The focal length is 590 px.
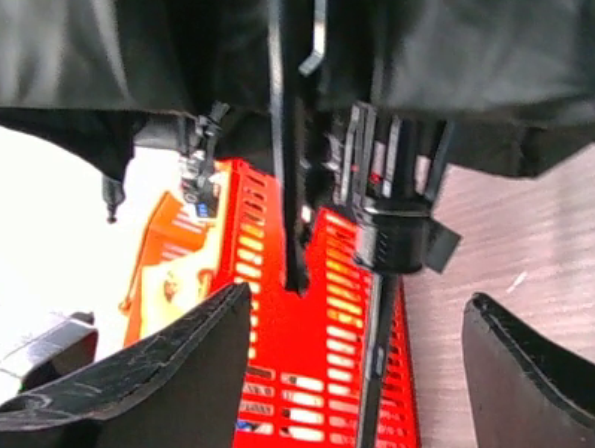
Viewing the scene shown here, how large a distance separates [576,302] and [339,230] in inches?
10.35

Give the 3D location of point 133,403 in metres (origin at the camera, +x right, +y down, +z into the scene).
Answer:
(-0.022, 0.024, 0.081)

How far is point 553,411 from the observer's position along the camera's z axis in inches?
2.99

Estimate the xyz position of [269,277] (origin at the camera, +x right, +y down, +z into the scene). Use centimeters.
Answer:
(-2.4, 4.8, 53.2)

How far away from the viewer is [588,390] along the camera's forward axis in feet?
0.261

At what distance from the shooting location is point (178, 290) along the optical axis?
0.676m

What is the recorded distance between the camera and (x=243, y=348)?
0.149m

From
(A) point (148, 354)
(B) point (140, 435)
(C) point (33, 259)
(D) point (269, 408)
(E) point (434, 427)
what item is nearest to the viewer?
(B) point (140, 435)

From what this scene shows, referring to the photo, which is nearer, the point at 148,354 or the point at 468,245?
the point at 148,354

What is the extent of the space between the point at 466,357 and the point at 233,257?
15.26 inches

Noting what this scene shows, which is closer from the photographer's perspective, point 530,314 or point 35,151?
point 530,314

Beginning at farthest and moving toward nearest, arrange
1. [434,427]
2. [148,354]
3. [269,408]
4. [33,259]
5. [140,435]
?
[33,259] → [434,427] → [269,408] → [148,354] → [140,435]

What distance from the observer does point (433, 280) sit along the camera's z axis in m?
0.607

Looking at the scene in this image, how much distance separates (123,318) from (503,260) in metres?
0.528

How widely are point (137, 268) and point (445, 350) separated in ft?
1.478

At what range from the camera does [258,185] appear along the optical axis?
0.588 m

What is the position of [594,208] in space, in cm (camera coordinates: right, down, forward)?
(23.8, -1.3, 44.5)

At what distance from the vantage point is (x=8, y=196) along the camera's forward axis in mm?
792

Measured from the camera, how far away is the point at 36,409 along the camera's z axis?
0.078 m

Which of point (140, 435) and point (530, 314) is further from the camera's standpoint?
point (530, 314)

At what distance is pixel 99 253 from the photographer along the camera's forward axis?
0.828 m

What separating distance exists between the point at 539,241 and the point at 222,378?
0.428 metres
